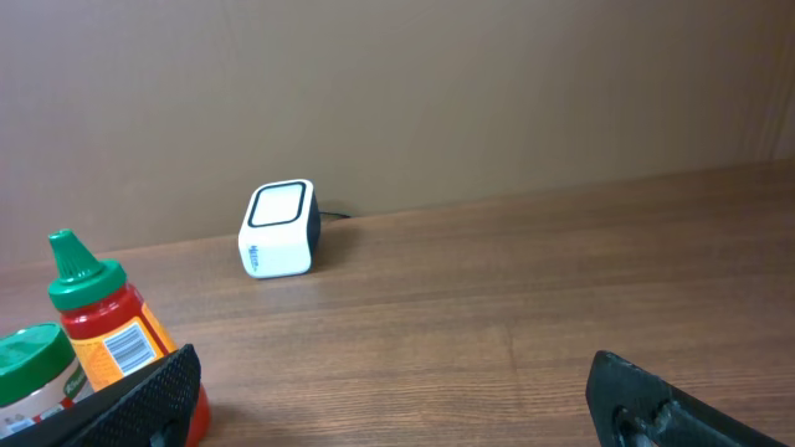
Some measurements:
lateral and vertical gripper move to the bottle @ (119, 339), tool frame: Left by 17.5 centimetres, then down by 10.3 centimetres
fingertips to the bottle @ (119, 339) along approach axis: 12.8 centimetres
